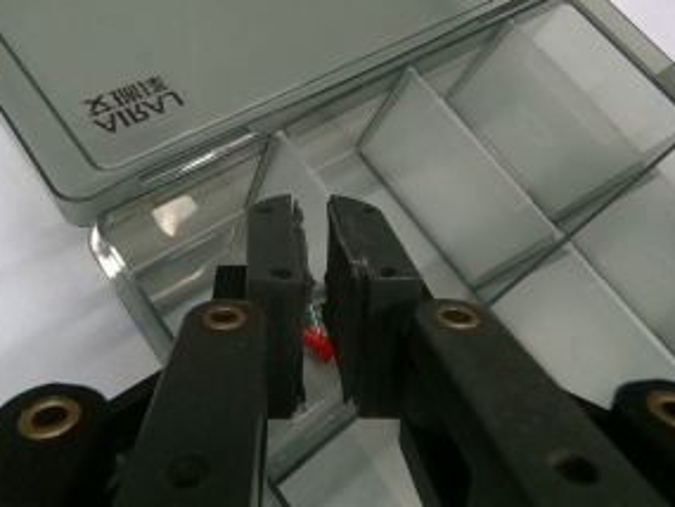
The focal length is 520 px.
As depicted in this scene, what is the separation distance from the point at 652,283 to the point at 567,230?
3.1cm

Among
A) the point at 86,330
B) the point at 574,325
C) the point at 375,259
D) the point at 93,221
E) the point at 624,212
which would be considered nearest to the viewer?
the point at 375,259

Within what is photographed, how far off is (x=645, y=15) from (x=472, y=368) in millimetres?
293

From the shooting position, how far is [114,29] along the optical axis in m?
0.163

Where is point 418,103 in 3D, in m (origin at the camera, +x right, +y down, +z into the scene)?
(0.023, -0.043, 0.151)

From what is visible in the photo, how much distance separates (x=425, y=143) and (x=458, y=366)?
10.4 centimetres

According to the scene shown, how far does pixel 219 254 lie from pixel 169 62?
69 millimetres

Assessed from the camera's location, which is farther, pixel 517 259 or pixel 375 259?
pixel 517 259

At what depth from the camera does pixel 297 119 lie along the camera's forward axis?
129mm

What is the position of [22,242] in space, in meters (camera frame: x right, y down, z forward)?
(-0.088, -0.003, 0.134)

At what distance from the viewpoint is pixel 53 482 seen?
4.9 centimetres

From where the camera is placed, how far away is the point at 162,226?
0.147 metres

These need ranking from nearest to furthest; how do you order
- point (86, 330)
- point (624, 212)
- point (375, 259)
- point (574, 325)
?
point (375, 259), point (86, 330), point (574, 325), point (624, 212)

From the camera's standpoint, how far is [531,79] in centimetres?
17.7

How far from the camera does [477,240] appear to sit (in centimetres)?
16.2

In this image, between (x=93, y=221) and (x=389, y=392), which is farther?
(x=93, y=221)

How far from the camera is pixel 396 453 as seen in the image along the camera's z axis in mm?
145

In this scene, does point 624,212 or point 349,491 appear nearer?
point 349,491

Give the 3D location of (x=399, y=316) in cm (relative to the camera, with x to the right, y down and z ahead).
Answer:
(0.9, 0.9, 8.0)

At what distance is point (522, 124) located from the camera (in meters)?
0.188

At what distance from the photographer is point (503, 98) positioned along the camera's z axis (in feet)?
0.615

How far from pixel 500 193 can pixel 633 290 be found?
3.04 inches

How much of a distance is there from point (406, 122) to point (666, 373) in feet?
0.311
